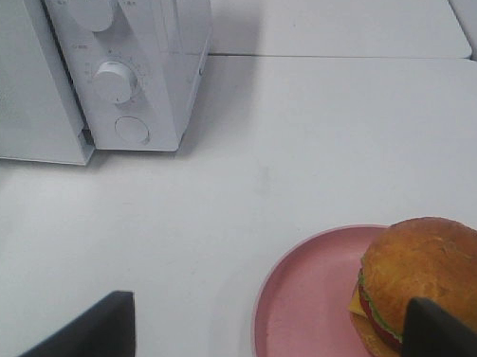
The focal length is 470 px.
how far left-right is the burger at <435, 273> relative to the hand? 0.109 metres to the right, roughly.
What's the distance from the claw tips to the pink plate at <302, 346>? It measures 0.271 metres.
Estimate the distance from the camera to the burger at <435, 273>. The burger at <435, 273> sits about 0.311 metres away.
